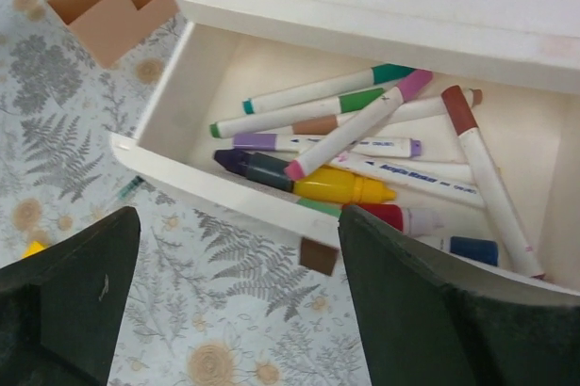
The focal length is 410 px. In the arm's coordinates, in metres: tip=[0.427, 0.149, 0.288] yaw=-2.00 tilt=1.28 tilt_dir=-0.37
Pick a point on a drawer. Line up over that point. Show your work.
Drawer: at (557, 136)
Where the gripper would land: (297, 292)
Offset right in the image ~ 0.177 m
Offset up in the image ~ 0.071 m
Image right, in the arm's axes = (cos(yaw), sin(yaw)) = (cos(-2.00), sin(-2.00)) = (-0.416, -0.909)
Image up, in the arm's axes = (-sin(yaw), cos(yaw)) = (0.909, -0.416)
Move = offset right * image right + offset up * image up = 0.177 * (-0.416, -0.909) + 0.071 * (0.909, -0.416) = (-0.009, -0.190) m
New position = tip + move = (0.427, 0.149) + (-0.009, -0.190) = (0.418, -0.041) m
Distance to move = sqrt((-0.009)**2 + (-0.190)**2) = 0.190 m
Lined up to begin with (within 0.02 m)? 0.190 >= 0.02, so no
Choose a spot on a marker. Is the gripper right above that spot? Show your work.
Marker: at (502, 211)
Where the gripper would land: (297, 292)
Offset right in the image ~ 0.128 m
Offset up in the image ~ 0.021 m
Image right, in the arm's axes = (cos(yaw), sin(yaw)) = (cos(-2.00), sin(-2.00)) = (-0.416, -0.909)
Image up, in the arm's axes = (-sin(yaw), cos(yaw)) = (0.909, -0.416)
Move = offset right * image right + offset up * image up = 0.128 * (-0.416, -0.909) + 0.021 * (0.909, -0.416) = (-0.034, -0.125) m
New position = tip + move = (0.427, 0.149) + (-0.034, -0.125) = (0.393, 0.024) m
Distance to move = sqrt((-0.034)**2 + (-0.125)**2) = 0.130 m
Lined up (within 0.02 m)? 0.130 >= 0.02, so no
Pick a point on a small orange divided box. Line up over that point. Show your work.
Small orange divided box: at (112, 4)
Where the gripper would land: (297, 292)
Offset right in the image ~ -0.197 m
Offset up in the image ~ 0.331 m
Image right, in the arm's axes = (cos(yaw), sin(yaw)) = (cos(-2.00), sin(-2.00)) = (-0.416, -0.909)
Image up, in the arm's axes = (-sin(yaw), cos(yaw)) = (0.909, -0.416)
Move = offset right * image right + offset up * image up = -0.197 * (-0.416, -0.909) + 0.331 * (0.909, -0.416) = (0.383, 0.041) m
New position = tip + move = (0.427, 0.149) + (0.383, 0.041) = (0.810, 0.190) m
Distance to move = sqrt(0.383**2 + 0.041**2) = 0.385 m
Lined up to begin with (within 0.02 m)? 0.385 >= 0.02, so no
